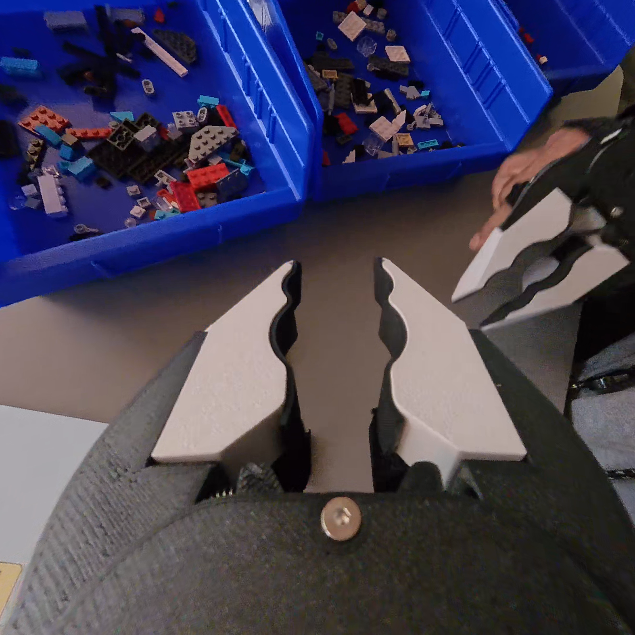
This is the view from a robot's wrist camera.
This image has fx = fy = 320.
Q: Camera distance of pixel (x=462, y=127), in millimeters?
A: 325 millimeters
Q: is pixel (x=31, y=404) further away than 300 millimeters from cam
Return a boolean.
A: false
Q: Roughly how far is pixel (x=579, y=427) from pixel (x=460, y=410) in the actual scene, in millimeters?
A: 295 millimeters
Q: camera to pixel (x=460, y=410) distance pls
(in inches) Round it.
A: 3 inches
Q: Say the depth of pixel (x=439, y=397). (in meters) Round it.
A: 0.07 meters
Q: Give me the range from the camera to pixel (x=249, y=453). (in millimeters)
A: 69 millimeters
